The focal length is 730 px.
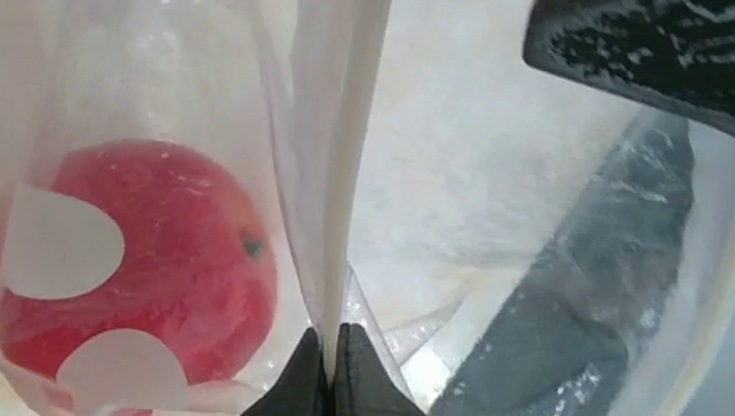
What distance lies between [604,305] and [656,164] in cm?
8.9

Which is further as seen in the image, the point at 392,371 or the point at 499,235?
the point at 499,235

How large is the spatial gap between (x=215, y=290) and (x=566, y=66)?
0.131 m

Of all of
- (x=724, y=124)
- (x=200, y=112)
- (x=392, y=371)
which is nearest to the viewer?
(x=724, y=124)

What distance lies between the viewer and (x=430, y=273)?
1.220 ft

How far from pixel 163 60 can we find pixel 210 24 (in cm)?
2.6

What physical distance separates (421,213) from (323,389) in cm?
26.2

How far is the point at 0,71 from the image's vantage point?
0.258 meters

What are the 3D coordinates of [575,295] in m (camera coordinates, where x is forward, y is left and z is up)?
(0.427, -0.120, -0.051)

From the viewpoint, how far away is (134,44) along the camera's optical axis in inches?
11.29

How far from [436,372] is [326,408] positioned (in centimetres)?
28.3

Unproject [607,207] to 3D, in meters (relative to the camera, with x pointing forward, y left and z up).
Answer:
(0.436, -0.141, 0.000)

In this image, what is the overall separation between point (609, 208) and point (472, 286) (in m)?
0.108

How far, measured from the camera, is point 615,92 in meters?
0.104

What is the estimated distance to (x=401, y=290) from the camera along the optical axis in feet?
1.189

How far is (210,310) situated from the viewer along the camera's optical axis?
0.672 feet

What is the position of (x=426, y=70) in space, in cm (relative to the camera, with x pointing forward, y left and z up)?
(36.4, -2.8, 6.7)

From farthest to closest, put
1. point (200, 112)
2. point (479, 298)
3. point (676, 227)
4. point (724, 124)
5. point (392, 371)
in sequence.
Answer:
point (676, 227) → point (479, 298) → point (392, 371) → point (200, 112) → point (724, 124)

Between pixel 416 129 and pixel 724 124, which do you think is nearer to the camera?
pixel 724 124

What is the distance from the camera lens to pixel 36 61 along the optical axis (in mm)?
265

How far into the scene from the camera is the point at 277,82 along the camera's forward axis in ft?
1.038

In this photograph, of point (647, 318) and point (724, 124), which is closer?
point (724, 124)

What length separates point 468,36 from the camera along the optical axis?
1.240 feet
